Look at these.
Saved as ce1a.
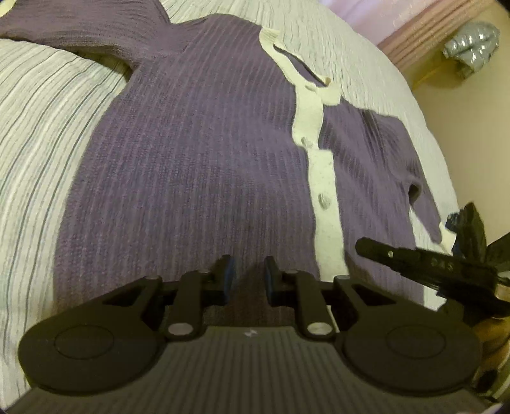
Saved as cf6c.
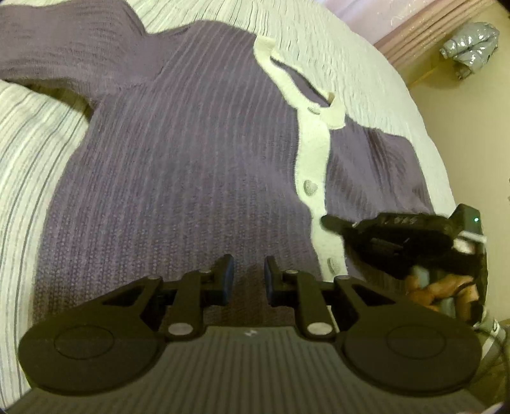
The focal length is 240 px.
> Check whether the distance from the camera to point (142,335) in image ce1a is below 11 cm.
yes
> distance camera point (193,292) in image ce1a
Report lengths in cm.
Judging by eye, point (193,292) in image ce1a is 8.4 cm from the camera.
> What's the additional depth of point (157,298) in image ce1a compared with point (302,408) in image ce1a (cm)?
The range offset of point (157,298) in image ce1a beyond point (302,408) in image ce1a is 4.6 cm.
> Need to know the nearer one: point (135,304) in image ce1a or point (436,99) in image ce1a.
Point (135,304) in image ce1a and point (436,99) in image ce1a differ in depth, and the closer of them is point (135,304) in image ce1a.
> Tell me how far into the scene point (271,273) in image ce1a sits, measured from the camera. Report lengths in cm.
Looking through the camera, point (271,273) in image ce1a is about 11.5 cm away.
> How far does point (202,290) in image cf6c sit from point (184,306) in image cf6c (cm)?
The real-world distance between point (184,306) in image cf6c and point (202,290) in image cf6c is approximately 2.0 cm.
